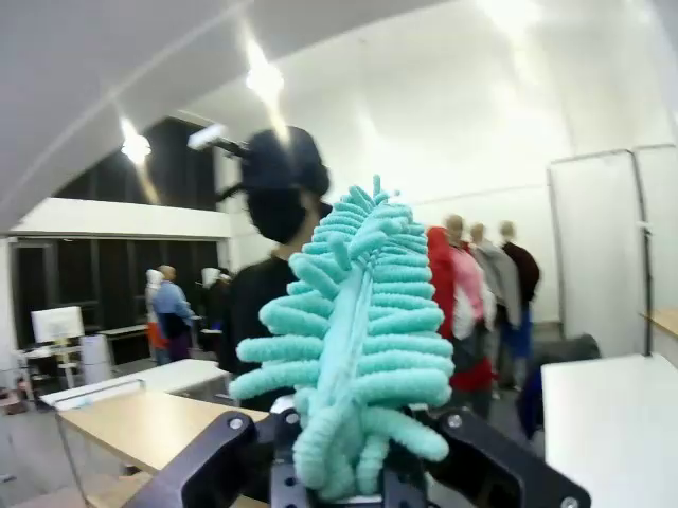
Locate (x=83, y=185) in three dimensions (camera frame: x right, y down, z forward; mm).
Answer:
(-4606, -1405, 5659)

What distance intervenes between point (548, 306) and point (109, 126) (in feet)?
18.477

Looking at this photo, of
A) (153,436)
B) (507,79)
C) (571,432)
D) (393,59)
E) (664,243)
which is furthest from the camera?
(393,59)

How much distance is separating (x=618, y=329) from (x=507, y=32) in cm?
467.1

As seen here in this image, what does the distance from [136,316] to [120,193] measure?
239.2 cm

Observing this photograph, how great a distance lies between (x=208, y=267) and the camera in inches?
304.99

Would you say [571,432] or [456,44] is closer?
[571,432]

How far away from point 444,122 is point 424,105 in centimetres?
41.6

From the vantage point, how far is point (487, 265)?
3.050 m

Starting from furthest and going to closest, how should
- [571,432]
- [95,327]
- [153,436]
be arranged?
[95,327] → [571,432] → [153,436]

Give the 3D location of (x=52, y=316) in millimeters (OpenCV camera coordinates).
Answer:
(-4091, 753, 4303)

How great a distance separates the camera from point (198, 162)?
758.8 centimetres

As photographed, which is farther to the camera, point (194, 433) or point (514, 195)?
point (514, 195)

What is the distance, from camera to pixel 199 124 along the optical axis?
7.415 metres

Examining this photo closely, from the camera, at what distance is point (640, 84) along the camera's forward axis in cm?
397.1

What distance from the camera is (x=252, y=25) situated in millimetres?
1268

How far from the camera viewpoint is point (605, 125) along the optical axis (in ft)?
14.713

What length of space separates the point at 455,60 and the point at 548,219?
9.207 ft

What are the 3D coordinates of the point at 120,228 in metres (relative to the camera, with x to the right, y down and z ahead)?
(-4.099, -0.672, 6.285)

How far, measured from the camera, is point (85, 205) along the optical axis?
575.4cm

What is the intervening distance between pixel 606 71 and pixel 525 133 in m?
1.842

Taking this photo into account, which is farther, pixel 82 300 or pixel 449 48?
pixel 82 300

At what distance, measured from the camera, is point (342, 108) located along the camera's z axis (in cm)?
589.7
